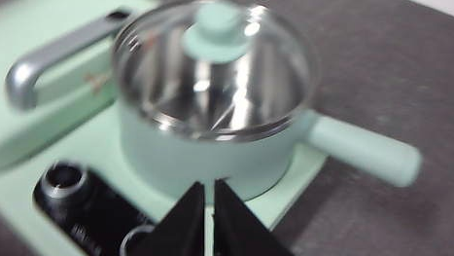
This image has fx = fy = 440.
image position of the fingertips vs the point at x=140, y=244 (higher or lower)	higher
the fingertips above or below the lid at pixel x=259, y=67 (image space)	below
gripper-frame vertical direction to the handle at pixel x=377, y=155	down
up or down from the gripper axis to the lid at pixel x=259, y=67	down
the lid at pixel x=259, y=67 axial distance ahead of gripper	25 cm
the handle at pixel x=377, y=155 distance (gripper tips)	23 cm
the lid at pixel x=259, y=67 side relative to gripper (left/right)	right
